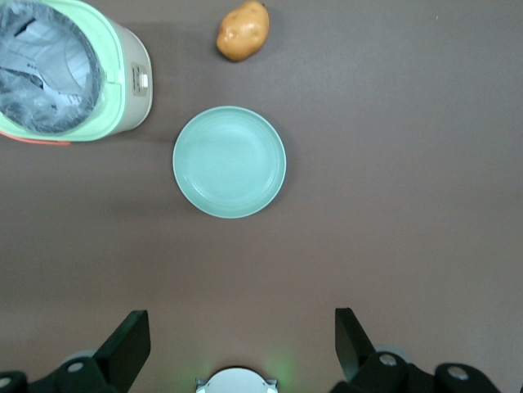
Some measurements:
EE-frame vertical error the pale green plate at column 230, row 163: 6 cm up.
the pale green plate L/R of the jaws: Left.
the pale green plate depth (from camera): 57 cm.
